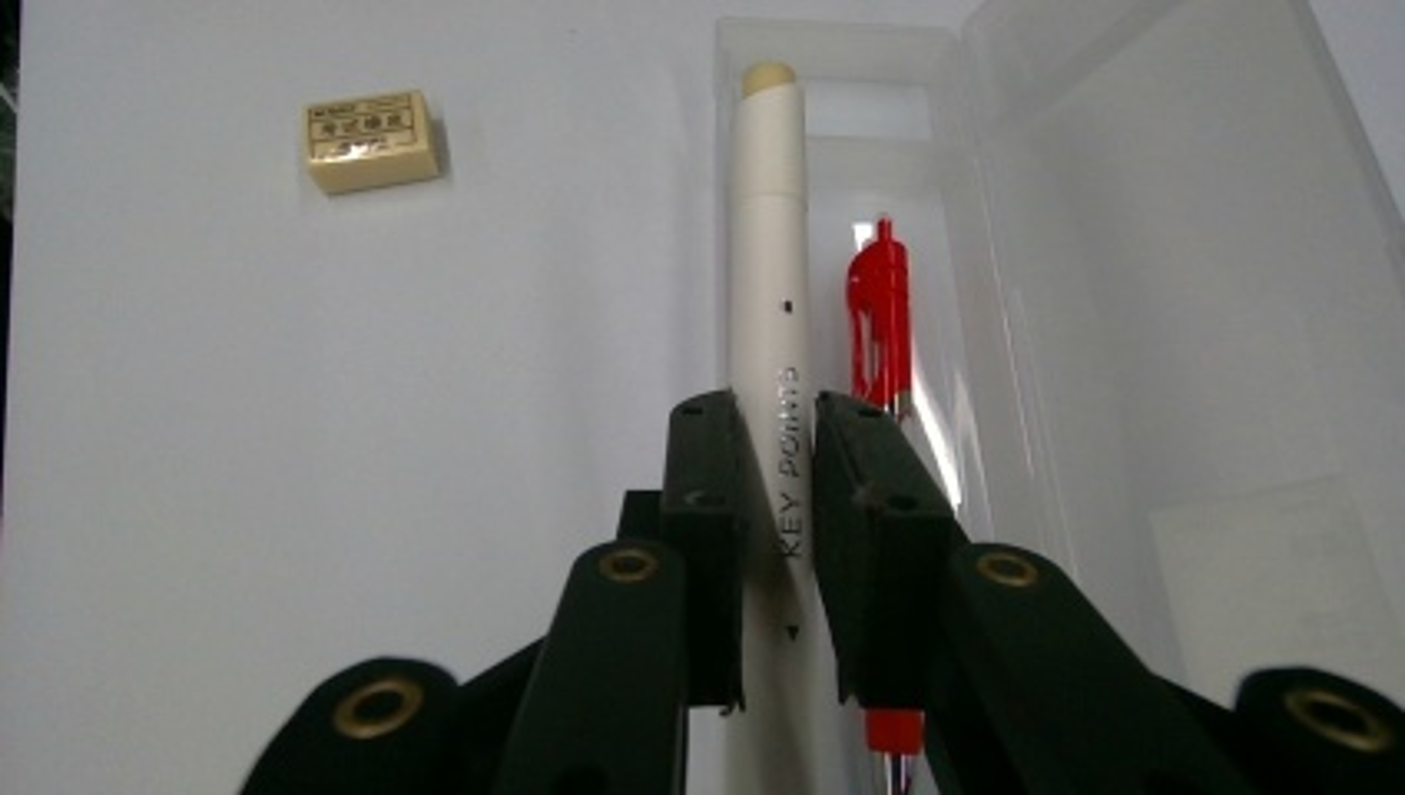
Suppose the image is mirrored top-to-bottom; is the red pen near (876, 293) then positioned higher in it than the white pen near (773, 730)?

No

If each object's y is its pixel distance from the top edge of the image, which is nearer zero, the white pen near (773, 730) or the red pen near (876, 293)?

The red pen

